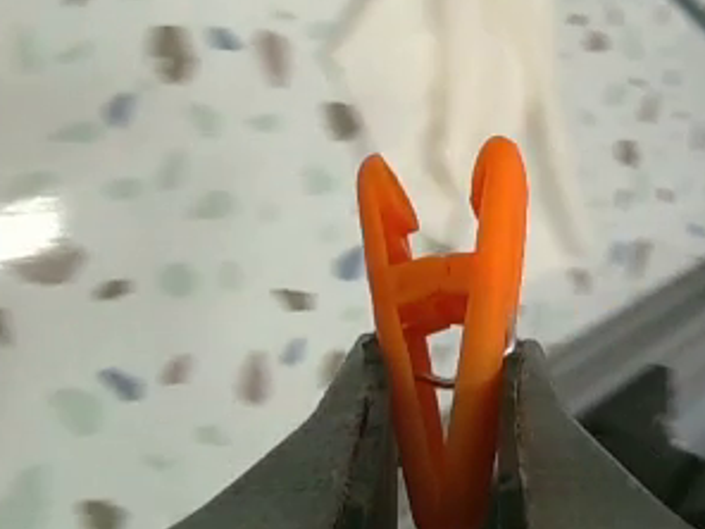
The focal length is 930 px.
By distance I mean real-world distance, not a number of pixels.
From the point at (165, 525) to the point at (615, 375) it is 12.0 inches.
From the point at (548, 113) to the point at (220, 234) it is 7.7 inches.
From the point at (546, 234) to the point at (551, 41) it is 3.9 inches.
The photo places the point at (232, 144) at a depth of 12.8 inches.
The distance from the camera to the point at (551, 41) is 17.5 inches.
The distance between the lens and the point at (615, 375) is 21.5 inches.
